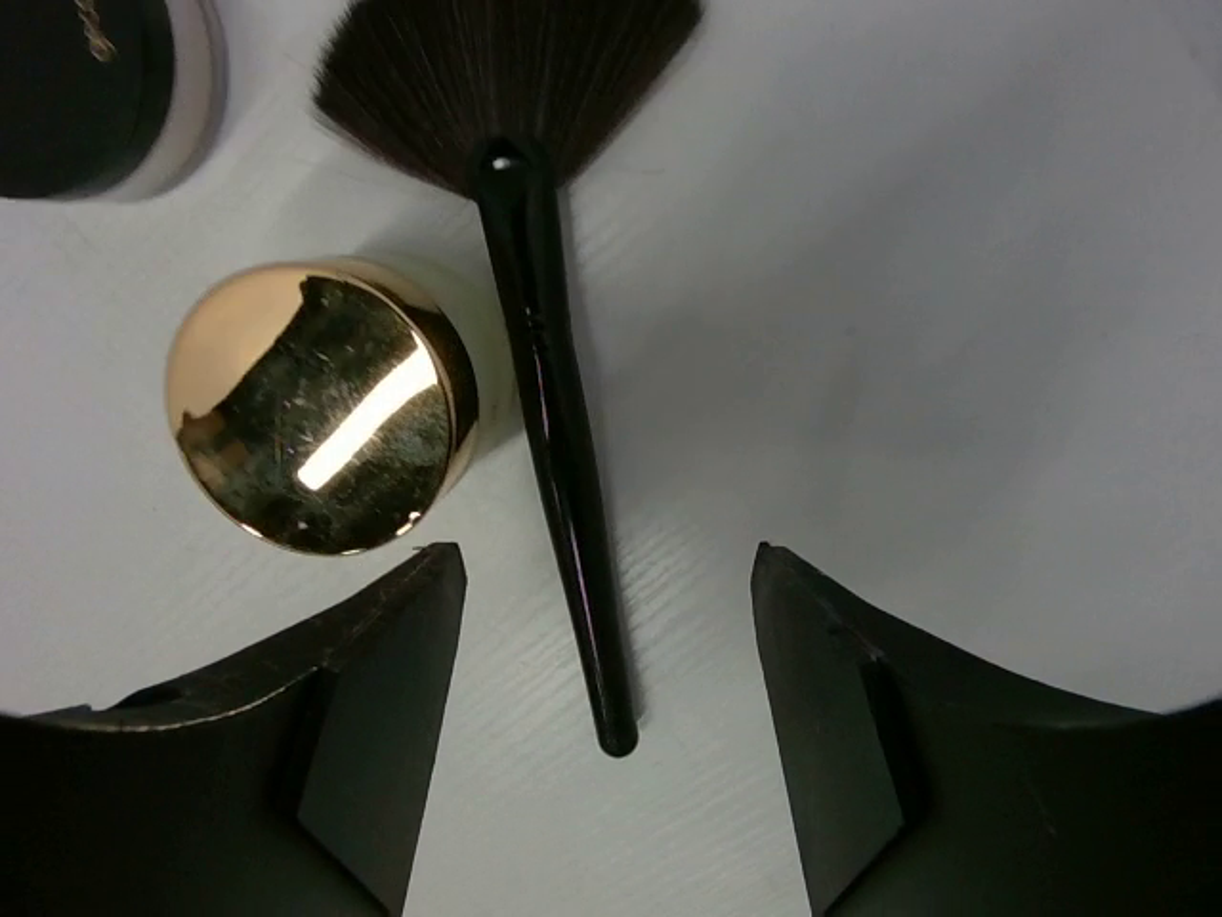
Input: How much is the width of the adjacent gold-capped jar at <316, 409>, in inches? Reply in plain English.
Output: The physical width of the adjacent gold-capped jar at <316, 409> comes out to 2.1 in.
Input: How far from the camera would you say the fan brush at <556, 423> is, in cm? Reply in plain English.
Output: The z-distance from the camera to the fan brush at <556, 423> is 16.6 cm.
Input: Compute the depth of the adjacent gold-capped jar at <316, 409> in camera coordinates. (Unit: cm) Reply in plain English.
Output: The depth of the adjacent gold-capped jar at <316, 409> is 13.5 cm.
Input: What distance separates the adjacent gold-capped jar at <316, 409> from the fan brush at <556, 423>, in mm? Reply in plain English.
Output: Taking depth into account, the adjacent gold-capped jar at <316, 409> and the fan brush at <556, 423> are 51 mm apart.
